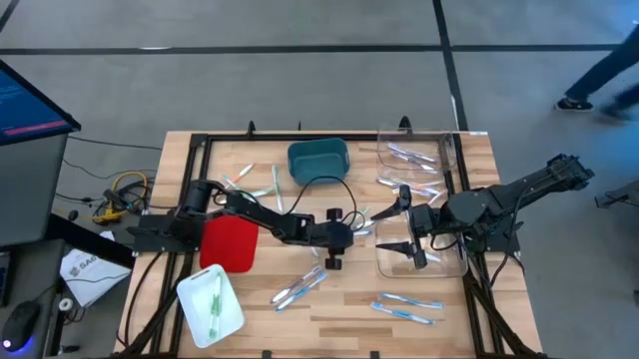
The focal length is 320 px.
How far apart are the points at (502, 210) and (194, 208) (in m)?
0.654
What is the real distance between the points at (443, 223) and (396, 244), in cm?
10.7
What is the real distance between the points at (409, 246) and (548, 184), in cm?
32.5
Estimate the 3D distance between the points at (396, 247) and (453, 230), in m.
0.125
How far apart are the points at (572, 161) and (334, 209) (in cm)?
59.8
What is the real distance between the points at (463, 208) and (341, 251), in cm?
43.4
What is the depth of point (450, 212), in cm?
62.7
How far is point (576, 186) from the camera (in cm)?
70.9
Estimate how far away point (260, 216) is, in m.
0.757
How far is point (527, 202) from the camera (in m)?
0.807
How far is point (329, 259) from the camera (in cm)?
92.9
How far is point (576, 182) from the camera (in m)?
0.700
